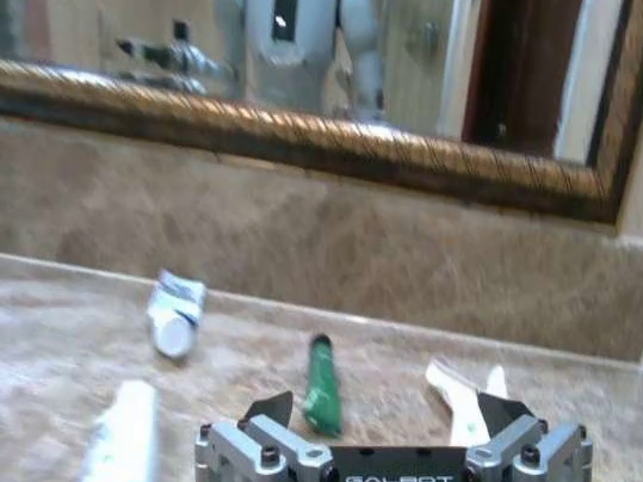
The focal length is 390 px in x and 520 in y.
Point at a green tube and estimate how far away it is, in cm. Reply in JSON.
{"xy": [321, 388], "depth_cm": 32.9}
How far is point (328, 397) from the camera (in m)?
0.325
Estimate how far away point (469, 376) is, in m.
0.424
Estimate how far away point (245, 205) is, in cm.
46.7
